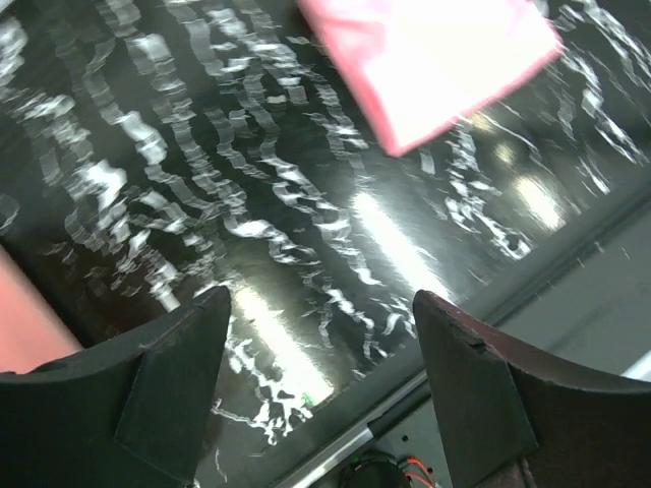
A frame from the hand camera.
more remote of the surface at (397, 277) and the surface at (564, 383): the surface at (397, 277)
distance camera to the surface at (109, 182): 35.8 centimeters
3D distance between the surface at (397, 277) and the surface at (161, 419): 30.8 centimeters
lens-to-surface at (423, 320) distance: 13.9 centimeters
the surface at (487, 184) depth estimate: 38.3 centimeters
